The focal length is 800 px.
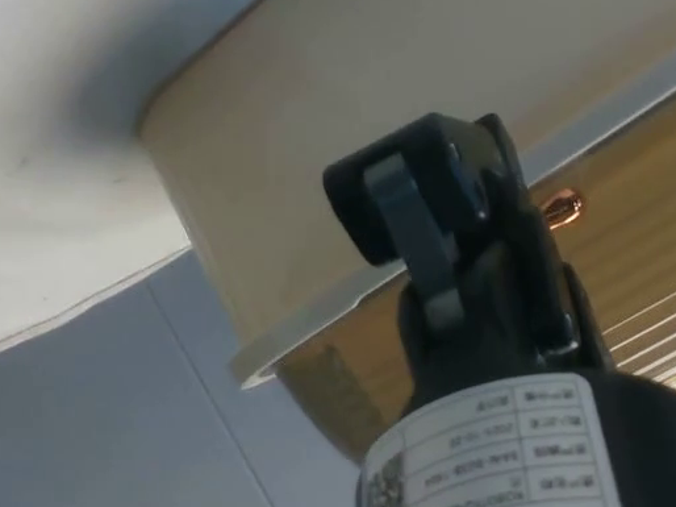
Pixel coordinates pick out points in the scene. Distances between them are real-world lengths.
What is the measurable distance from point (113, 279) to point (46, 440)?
731mm

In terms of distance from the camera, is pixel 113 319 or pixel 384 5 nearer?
pixel 384 5

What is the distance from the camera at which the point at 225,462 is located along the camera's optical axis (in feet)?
4.131

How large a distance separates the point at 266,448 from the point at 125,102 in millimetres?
978

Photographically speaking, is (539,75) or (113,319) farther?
(113,319)

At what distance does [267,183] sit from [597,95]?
142 millimetres

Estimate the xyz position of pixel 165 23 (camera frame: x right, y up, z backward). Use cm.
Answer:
(-7.0, 9.3, -32.9)

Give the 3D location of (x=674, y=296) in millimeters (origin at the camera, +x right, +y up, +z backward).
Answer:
(132, -17, -310)

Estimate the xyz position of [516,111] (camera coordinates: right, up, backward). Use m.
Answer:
(0.065, 0.052, -0.292)

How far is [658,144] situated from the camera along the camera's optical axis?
0.932 feet

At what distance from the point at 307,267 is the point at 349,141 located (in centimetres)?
5.5

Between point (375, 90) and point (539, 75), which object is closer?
point (539, 75)

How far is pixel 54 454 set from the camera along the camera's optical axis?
1.228 meters

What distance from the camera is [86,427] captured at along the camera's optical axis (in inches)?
48.91

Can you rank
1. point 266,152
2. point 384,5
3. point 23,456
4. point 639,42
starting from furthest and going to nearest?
1. point 23,456
2. point 266,152
3. point 384,5
4. point 639,42

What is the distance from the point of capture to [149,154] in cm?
39.4

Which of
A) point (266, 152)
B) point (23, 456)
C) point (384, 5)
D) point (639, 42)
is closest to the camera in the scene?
point (639, 42)

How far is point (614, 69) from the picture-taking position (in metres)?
0.277

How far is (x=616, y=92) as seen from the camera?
27.5 cm

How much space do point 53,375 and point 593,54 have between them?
1133 mm

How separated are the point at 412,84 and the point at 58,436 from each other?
108.1 cm

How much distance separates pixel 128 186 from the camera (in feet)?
1.501

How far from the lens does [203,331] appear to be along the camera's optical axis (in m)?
1.291
